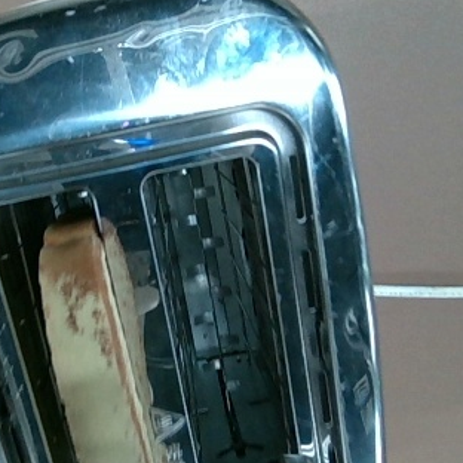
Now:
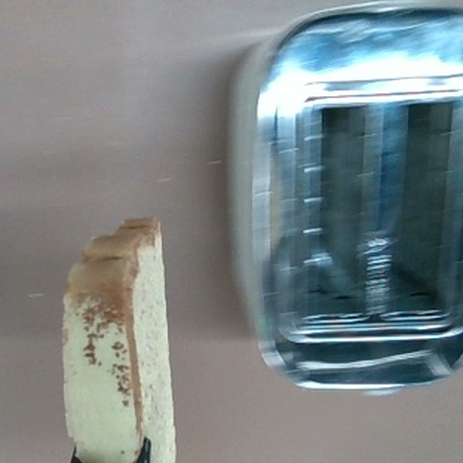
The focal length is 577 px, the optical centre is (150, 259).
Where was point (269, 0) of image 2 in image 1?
hidden
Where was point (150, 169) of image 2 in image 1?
out of view
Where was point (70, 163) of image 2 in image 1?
out of view
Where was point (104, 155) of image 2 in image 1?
out of view
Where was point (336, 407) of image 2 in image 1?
out of view
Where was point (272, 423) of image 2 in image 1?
out of view
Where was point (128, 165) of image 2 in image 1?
out of view
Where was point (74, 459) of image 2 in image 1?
on the gripper
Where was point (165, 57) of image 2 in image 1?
out of view
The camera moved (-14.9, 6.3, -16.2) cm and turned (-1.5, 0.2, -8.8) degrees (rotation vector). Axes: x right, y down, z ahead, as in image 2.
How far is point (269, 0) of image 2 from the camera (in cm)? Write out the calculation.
Match in image 1: hidden, so can't triangulate
Depth ≈ 49.1 cm
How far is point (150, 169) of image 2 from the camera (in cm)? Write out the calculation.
Match in image 1: out of view, so can't triangulate
Depth ≈ 53.4 cm
